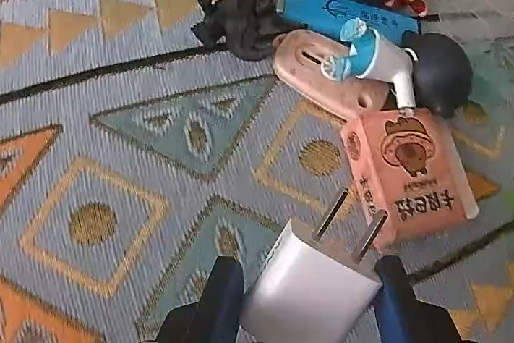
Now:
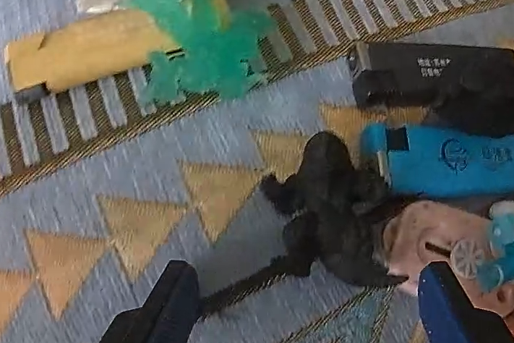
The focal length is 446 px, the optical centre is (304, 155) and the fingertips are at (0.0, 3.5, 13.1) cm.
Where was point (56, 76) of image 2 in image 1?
out of view
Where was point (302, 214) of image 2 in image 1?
[217, 13]
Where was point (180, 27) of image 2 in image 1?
out of view
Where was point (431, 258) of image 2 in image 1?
[306, 61]
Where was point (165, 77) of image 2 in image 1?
out of view
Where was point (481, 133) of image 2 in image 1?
[361, 1]
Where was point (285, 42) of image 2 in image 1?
out of view
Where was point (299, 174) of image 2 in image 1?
out of view
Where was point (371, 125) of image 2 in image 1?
out of view
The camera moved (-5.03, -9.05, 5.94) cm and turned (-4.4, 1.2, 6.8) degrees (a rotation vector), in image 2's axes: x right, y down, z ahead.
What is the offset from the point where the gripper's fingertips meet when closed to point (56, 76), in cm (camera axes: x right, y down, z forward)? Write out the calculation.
Match in image 1: out of view, so can't triangulate
Depth by eye ≈ 12.2 cm
Right of the camera ≈ -7.7 cm
Down from the camera ≈ -2.5 cm
From the fingertips = (right, down, depth) - fingertips = (-7.7, -2.5, 12.2) - (0.0, 3.5, 13.1) = (-7.7, -6.0, -0.9) cm
Between the fingers? no
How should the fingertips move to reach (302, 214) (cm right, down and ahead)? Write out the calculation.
Match in image 1: (217, 13)
Lens distortion: small
With the camera's turn undone = (217, 13) rotated by (4.4, -1.2, -6.8) degrees = (186, -14)
Shift in y = -14 - 214 = -228 px
Pixels from centre = -14 - 155 = -169 px
Depth = (focal length · move down - pixels from centre · move ahead) / shift = (446 · (-9.05) - (-169) · 5.94) / (-228) = (-4036.3 - (-1003.86)) / (-228) = -3032.44 / (-228) = 13.3 cm
Right of the camera = (x - centre x) · depth / focal length = (302 - 304) · 13.3 / 446 = -0.1 cm
Down from the camera = (y - centre y) · depth / focal length = (214 - 155) · 13.3 / 446 = 1.8 cm
From the fingertips = (right, down, depth) - fingertips = (-0.1, 1.8, 13.3) - (0.0, 3.5, 13.1) = (-0.1, -1.7, 0.2) cm
Between the fingers? maybe
